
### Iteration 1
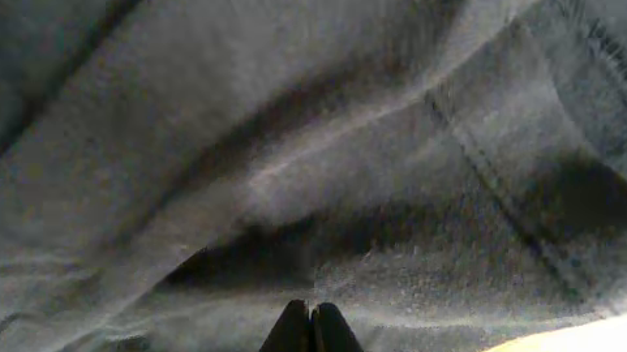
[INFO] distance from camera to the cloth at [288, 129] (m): 0.10
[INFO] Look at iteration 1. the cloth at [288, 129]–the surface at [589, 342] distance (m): 0.11
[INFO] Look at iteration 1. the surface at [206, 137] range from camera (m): 0.11

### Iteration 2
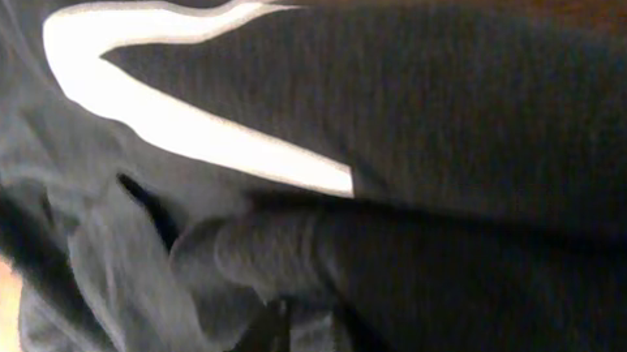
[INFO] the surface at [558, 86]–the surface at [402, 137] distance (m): 0.03
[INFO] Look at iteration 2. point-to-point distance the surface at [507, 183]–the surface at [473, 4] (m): 0.03
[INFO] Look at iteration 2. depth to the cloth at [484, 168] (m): 0.08

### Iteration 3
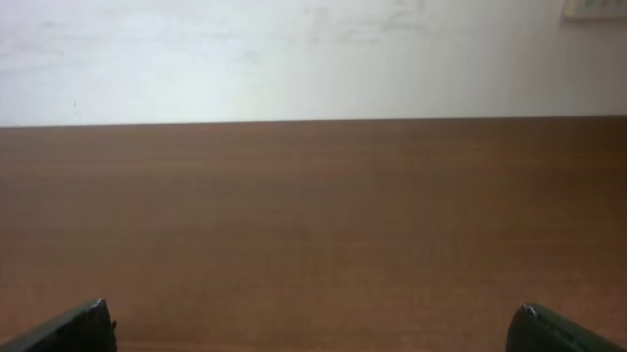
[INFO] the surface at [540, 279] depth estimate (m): 0.34
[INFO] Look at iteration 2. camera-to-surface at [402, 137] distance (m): 0.08
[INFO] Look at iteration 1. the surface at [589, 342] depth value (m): 0.13
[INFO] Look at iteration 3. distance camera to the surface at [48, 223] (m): 0.42
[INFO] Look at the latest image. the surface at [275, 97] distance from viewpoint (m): 0.61
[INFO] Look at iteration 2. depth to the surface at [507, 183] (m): 0.08
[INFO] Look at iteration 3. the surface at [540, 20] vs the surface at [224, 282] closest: surface at [224, 282]
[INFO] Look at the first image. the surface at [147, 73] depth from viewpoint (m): 0.10
